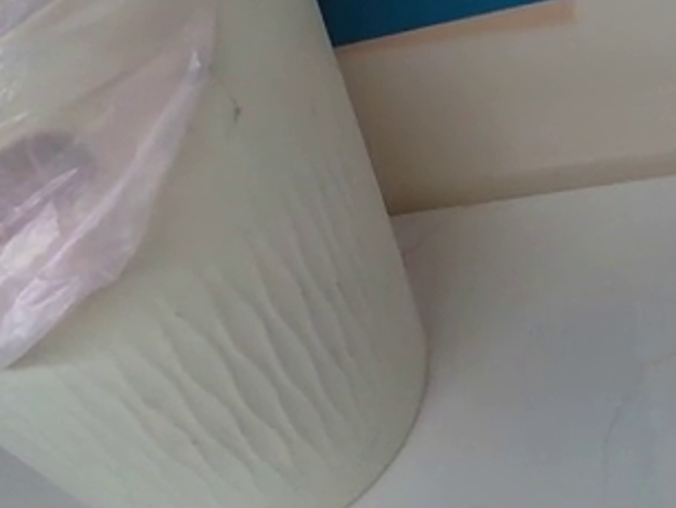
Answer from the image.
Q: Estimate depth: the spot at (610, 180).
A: The distance between the lens and the spot at (610, 180) is 53.6cm.
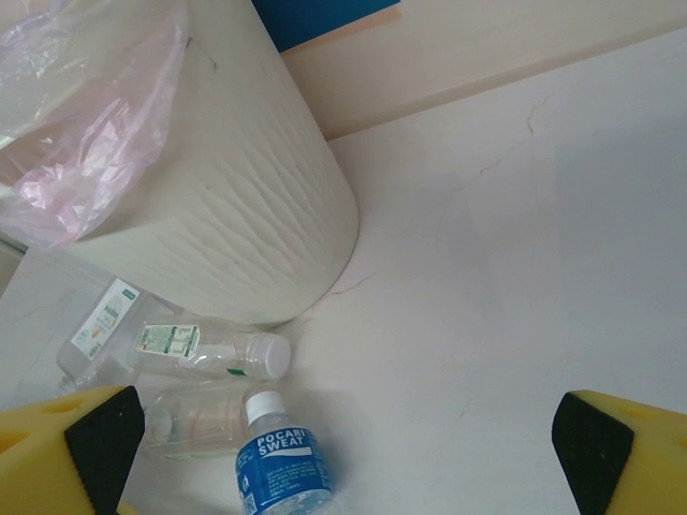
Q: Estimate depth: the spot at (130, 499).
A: The distance between the lens and the spot at (130, 499) is 39.6cm.
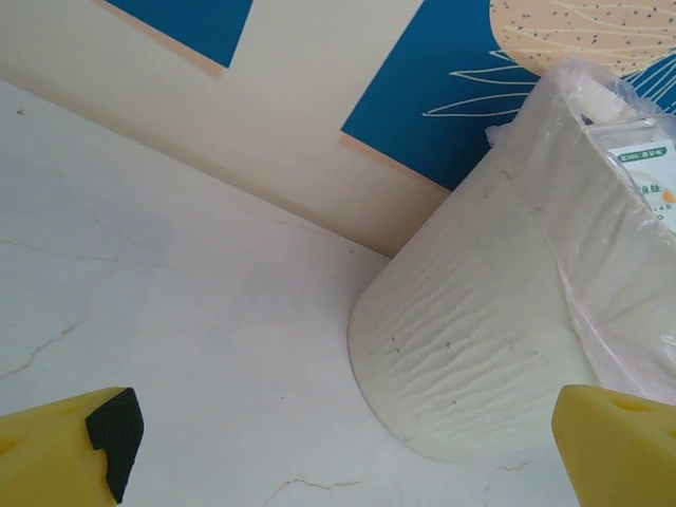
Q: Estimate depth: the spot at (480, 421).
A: The distance between the lens and the spot at (480, 421) is 31.4cm.
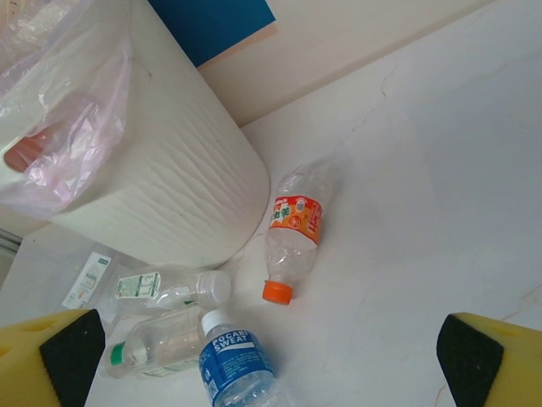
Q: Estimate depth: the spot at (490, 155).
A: The distance between the lens and the spot at (490, 155) is 35.7cm.
